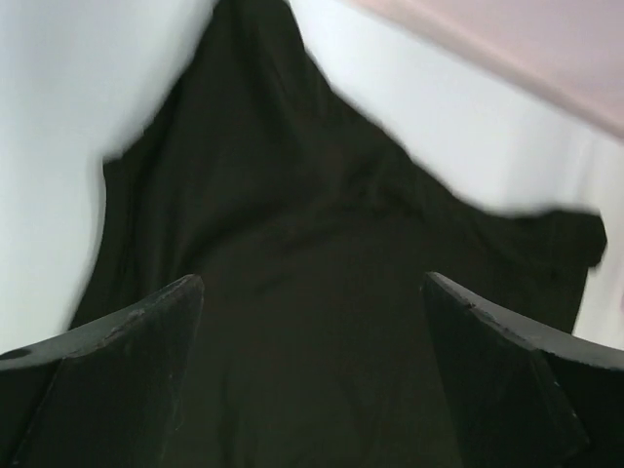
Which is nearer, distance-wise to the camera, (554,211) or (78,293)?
(78,293)

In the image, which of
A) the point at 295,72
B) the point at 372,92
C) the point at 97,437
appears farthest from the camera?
the point at 372,92

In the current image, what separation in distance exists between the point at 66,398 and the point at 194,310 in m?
0.072

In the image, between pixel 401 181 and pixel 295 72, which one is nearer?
pixel 295 72

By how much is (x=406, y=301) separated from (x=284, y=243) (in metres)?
0.153

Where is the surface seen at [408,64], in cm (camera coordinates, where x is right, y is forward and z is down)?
(8.9, 36.2, -16.5)

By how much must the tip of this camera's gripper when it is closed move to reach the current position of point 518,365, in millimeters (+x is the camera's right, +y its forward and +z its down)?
(45, -69, 10)

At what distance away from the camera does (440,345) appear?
131 mm

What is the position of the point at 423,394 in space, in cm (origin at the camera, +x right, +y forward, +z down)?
(12.3, 43.1, 17.9)

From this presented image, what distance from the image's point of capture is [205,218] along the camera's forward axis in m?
0.292

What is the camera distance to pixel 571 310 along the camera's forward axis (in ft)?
1.766

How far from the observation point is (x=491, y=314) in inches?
3.96

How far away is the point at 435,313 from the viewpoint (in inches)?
5.38

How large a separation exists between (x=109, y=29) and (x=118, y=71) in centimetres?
2.7

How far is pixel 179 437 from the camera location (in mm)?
309

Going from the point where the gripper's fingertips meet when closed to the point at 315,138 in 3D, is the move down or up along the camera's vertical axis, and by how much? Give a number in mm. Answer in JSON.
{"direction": "up", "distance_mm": 100}

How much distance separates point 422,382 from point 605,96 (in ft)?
1.332

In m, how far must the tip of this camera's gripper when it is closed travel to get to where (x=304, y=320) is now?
0.207

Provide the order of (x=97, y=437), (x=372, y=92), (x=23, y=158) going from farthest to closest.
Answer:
(x=372, y=92), (x=23, y=158), (x=97, y=437)

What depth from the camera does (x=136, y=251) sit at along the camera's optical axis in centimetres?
27.6

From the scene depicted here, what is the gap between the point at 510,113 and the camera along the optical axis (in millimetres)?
433

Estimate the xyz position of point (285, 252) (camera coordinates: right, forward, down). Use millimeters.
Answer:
(-26, 327, 13)

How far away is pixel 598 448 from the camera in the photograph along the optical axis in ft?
0.205

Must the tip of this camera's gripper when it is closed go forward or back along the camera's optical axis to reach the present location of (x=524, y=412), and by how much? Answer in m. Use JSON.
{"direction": "back", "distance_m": 0.070}

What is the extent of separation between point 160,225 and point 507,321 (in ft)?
0.810

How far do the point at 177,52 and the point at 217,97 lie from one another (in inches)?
1.63

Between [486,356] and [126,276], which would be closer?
[486,356]
